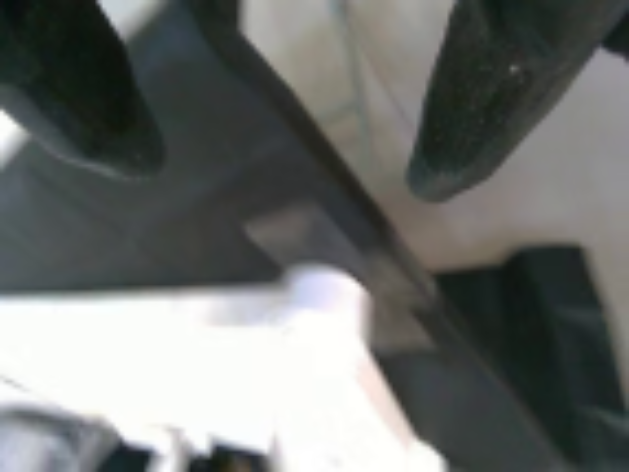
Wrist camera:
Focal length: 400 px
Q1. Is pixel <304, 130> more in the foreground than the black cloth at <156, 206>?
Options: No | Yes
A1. Yes

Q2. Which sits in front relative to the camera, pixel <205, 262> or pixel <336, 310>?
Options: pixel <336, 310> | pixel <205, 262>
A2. pixel <336, 310>

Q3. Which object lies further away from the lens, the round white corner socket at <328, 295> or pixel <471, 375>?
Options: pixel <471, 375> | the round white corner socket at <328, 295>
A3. pixel <471, 375>

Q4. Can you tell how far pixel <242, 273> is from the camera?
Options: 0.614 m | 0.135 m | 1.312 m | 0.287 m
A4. 0.287 m

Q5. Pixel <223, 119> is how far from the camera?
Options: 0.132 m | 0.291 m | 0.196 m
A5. 0.196 m

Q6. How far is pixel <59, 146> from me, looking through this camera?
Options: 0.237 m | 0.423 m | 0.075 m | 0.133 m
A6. 0.075 m

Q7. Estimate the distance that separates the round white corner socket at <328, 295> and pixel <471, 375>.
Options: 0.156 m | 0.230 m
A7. 0.156 m

